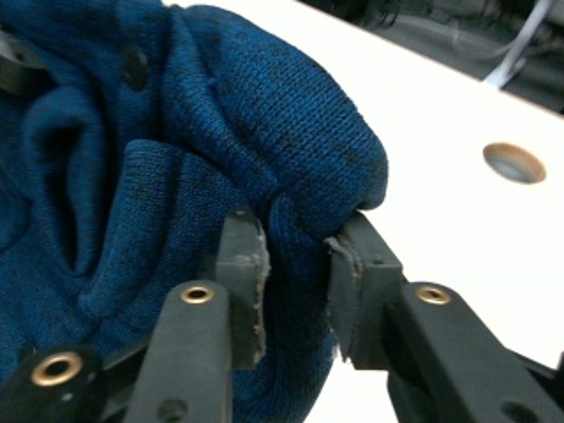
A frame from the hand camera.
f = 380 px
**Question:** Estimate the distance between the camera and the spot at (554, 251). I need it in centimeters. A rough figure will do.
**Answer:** 27

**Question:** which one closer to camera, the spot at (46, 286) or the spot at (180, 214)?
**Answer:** spot at (180, 214)

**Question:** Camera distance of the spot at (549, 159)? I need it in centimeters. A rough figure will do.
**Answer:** 33

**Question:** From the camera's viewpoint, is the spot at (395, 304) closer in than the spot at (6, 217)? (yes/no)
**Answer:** yes

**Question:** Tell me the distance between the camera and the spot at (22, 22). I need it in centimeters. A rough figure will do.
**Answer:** 12

